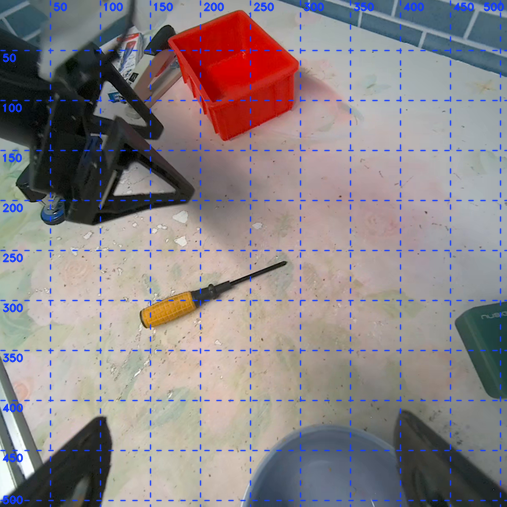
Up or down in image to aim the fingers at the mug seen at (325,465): down
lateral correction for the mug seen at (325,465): right
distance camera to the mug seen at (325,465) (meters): 0.218
